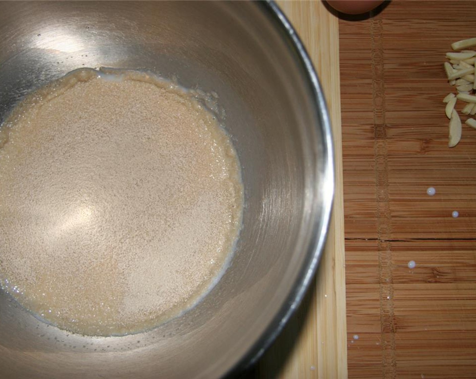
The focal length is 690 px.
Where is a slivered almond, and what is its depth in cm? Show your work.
Pixel: (454, 129)
Edge pixels: (453, 147), (455, 110)
Span in pixels = √((455 - 453)² + (147 - 110)²) = 37 px
Physical span ≈ 2.0 cm
Depth = focal length × physical span / span in pixels = 690 × 2.0 / 37 = 37.3 cm
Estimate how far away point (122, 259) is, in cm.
37.4
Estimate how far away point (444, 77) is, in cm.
38.6
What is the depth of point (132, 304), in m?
0.37
